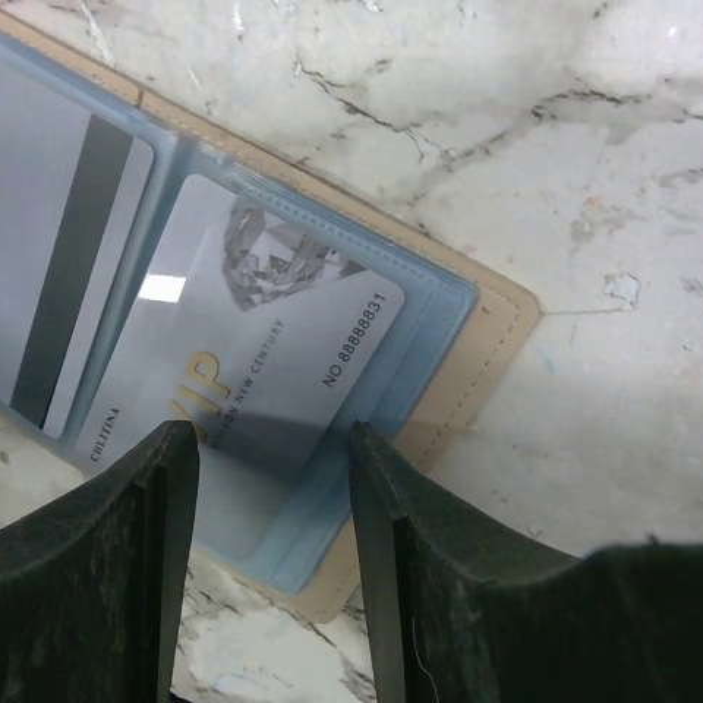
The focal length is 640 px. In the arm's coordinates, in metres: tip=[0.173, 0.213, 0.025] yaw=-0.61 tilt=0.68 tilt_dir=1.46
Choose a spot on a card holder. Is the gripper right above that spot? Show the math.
Card holder: pixel (150, 281)
Spot straight below the gripper: (289, 417)
Error right in the picture ~ -0.037 m
Error up in the picture ~ 0.032 m
Picture right, in the arm's axes = (cos(yaw), sin(yaw)) = (cos(-0.61), sin(-0.61)) = (0.820, -0.573)
Picture up, in the arm's axes = (-sin(yaw), cos(yaw)) = (0.573, 0.820)
Move = error right * picture right + error up * picture up = -0.037 * (0.820, -0.573) + 0.032 * (0.573, 0.820) = (-0.012, 0.047) m
Goal = tip + move = (0.173, 0.213) + (-0.012, 0.047) = (0.161, 0.260) m
Length of the move = sqrt((-0.012)**2 + 0.047**2) = 0.049 m
Lined up (within 0.02 m)? 0.049 >= 0.02, so no
